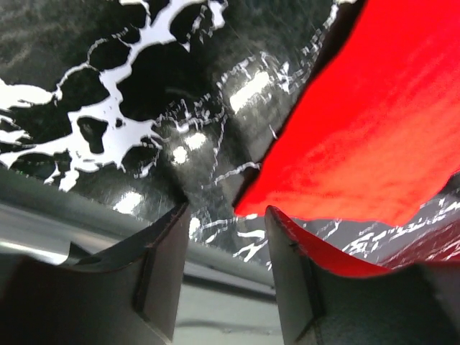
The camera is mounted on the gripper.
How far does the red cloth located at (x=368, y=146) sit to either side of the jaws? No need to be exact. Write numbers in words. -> Eighty millimetres right.
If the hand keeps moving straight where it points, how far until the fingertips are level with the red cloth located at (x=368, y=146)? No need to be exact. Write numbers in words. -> Thirty-three millimetres.
